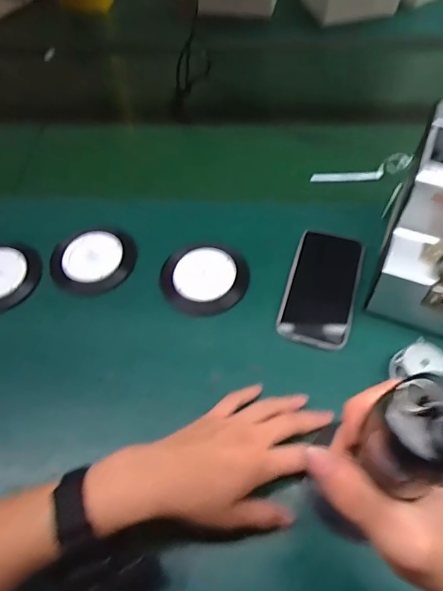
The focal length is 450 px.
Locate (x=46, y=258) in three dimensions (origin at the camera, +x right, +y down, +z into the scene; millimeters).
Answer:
(-211, -44, 547)

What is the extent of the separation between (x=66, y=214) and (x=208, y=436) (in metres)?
0.942

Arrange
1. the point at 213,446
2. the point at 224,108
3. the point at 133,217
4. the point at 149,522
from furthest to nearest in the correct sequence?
the point at 224,108 → the point at 133,217 → the point at 213,446 → the point at 149,522

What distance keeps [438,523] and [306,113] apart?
0.842 meters

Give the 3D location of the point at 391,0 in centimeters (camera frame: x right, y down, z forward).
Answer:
(30.7, -53.2, 81.9)

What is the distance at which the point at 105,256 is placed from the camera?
540 millimetres

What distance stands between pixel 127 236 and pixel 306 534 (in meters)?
0.379

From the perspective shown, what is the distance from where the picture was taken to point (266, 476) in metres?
0.371

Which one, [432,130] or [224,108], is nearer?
[432,130]

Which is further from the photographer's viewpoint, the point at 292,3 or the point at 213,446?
the point at 292,3

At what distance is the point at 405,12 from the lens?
2.819 feet

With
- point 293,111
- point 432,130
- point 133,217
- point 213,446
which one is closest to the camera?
point 213,446

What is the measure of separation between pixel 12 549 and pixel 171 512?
115mm

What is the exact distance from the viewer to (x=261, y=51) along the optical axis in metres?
0.795

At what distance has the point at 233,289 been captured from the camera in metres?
0.516

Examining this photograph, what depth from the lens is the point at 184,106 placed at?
2.409 feet

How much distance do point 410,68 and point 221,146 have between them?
0.497m

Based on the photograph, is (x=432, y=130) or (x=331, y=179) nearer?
(x=432, y=130)

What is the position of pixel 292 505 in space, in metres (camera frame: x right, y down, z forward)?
(0.067, 0.196, 0.424)

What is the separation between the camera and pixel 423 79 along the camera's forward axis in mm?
922

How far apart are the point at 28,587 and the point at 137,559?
8.7 centimetres

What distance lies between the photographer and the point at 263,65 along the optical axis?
2.651 ft

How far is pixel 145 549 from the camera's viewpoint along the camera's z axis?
331 mm
